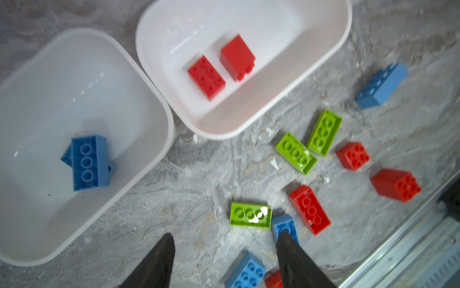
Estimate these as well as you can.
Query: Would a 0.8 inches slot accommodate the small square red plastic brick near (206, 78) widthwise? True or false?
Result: false
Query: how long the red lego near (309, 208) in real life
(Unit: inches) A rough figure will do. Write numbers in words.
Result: three inches
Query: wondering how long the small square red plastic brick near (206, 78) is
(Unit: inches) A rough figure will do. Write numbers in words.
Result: two inches
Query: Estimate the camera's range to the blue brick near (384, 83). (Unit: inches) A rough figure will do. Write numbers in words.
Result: nine inches
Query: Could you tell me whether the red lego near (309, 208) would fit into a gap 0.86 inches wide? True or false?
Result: false
